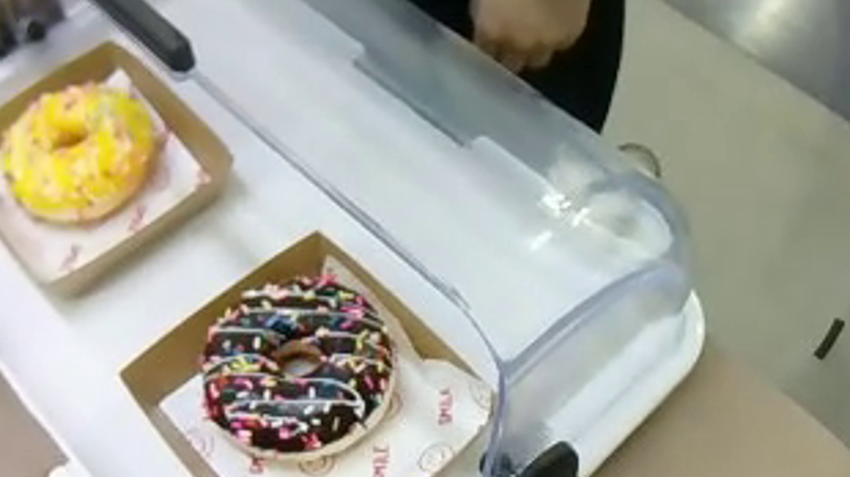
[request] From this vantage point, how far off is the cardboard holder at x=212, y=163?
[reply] Around 55.4 cm.
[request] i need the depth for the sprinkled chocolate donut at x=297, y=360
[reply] Around 45.9 cm.
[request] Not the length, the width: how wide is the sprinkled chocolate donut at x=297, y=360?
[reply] Around 9.1 cm.
